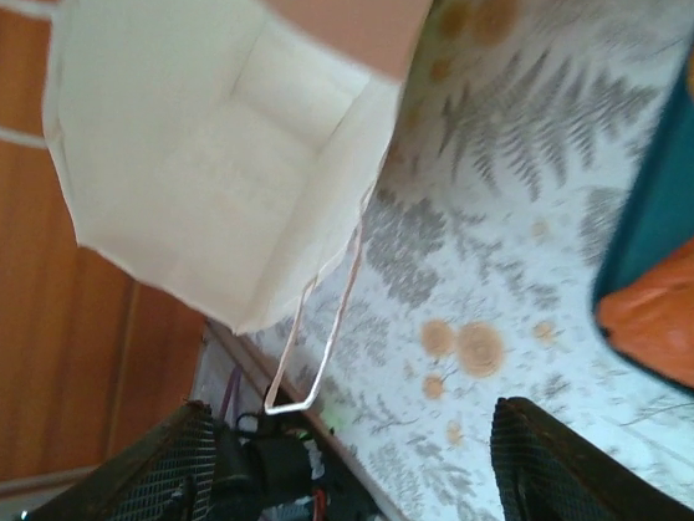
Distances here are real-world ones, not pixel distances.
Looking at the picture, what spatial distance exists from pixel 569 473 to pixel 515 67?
32.5 cm

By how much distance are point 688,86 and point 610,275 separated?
0.338ft

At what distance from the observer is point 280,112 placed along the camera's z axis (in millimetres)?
442

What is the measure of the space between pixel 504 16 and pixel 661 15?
10.8cm

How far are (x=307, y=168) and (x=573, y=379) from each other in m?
0.28

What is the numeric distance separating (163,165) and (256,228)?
8.3 cm

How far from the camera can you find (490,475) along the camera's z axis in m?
0.33

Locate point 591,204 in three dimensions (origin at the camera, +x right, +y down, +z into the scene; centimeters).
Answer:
(14.5, -3.3, 28.6)

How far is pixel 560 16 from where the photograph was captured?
1.012 feet

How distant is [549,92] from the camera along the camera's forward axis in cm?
31.2

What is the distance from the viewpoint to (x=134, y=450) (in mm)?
71

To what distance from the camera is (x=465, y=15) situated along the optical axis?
1.215ft

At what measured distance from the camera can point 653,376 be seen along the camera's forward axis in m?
0.24

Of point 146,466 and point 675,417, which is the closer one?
point 146,466

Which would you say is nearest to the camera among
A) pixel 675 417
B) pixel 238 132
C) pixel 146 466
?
pixel 146 466

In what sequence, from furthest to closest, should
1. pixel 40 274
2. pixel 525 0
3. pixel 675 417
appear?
pixel 40 274
pixel 525 0
pixel 675 417

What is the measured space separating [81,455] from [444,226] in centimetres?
64.1

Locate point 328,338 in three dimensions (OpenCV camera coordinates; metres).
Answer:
(-0.017, 0.075, 0.467)

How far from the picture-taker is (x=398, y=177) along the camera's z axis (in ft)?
1.38

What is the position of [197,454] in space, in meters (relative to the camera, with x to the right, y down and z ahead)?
(-0.027, 0.035, 0.086)

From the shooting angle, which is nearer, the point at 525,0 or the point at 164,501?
the point at 164,501

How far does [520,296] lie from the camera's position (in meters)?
0.32

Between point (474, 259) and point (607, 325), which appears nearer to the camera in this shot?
point (607, 325)
